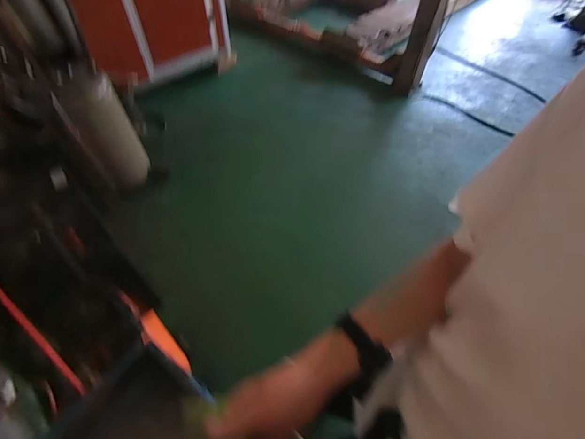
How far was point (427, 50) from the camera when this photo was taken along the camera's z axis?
7.402 feet

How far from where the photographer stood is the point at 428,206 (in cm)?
193.0

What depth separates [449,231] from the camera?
1831mm

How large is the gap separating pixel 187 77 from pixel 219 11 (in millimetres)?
524

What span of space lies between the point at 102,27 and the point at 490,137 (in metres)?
2.601

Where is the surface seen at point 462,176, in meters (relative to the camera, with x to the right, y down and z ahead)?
(1.106, -0.282, 1.945)

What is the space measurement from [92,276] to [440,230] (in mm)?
1791

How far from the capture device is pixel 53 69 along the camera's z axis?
120.4 centimetres

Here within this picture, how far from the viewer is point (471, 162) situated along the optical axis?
198.1 centimetres

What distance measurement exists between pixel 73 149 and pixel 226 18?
158.2cm

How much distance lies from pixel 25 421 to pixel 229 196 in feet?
4.562

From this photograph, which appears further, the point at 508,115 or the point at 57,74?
the point at 508,115

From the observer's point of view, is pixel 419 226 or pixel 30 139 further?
pixel 419 226

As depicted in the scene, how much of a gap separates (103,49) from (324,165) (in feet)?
5.235

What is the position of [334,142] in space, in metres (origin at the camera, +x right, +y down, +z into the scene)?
(0.294, -0.547, 2.120)

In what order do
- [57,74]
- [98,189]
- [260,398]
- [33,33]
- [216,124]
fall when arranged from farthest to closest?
1. [216,124]
2. [98,189]
3. [57,74]
4. [33,33]
5. [260,398]

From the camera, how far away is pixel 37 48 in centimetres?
113.5

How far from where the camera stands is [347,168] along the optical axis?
2.053m

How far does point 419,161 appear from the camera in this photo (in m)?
2.005

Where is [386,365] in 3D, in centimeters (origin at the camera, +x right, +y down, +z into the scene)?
(12.2, 19.0, 38.9)

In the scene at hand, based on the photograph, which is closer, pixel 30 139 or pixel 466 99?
pixel 30 139

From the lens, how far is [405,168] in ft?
6.612

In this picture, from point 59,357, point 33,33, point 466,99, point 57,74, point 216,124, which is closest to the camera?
point 59,357
